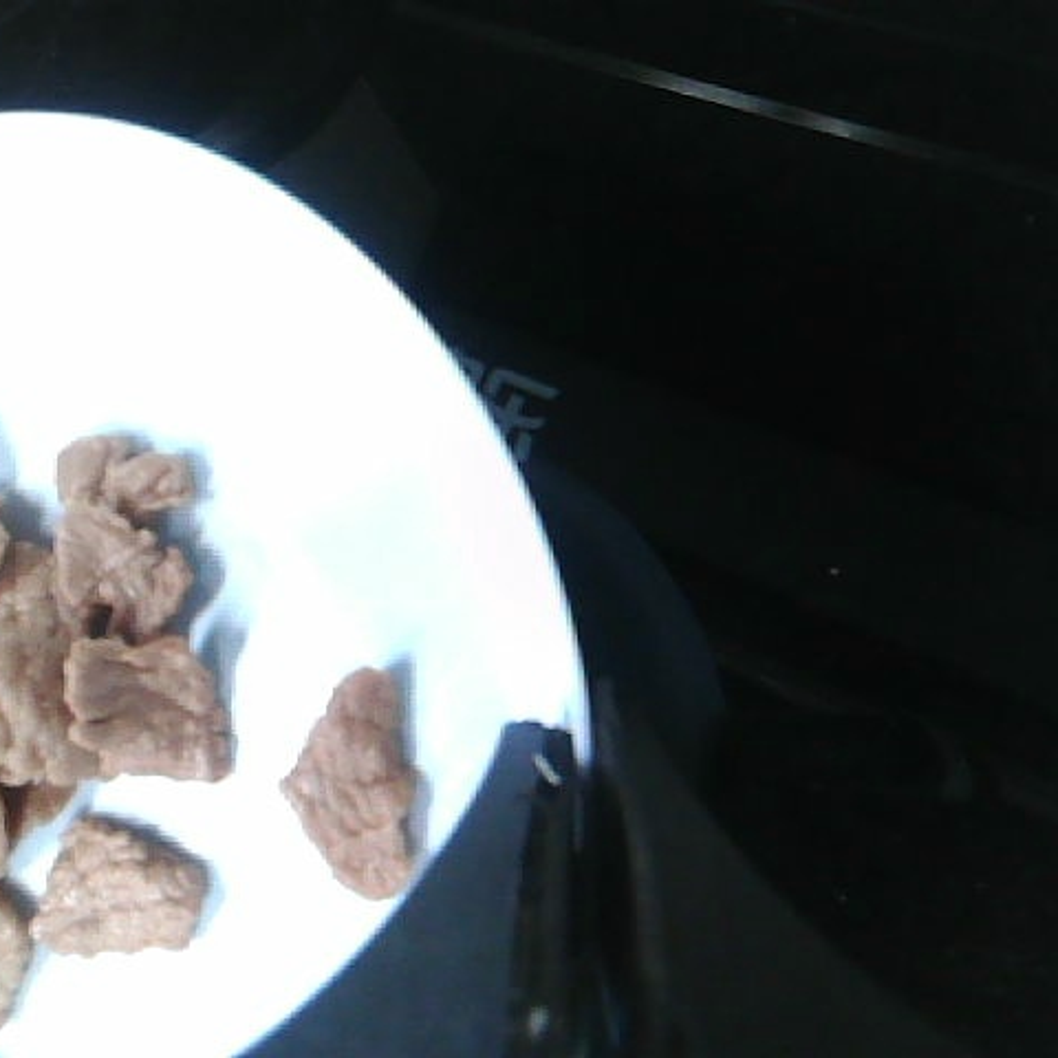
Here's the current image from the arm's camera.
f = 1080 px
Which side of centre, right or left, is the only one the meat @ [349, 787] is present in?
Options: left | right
left

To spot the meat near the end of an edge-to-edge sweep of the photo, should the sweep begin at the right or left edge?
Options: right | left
right

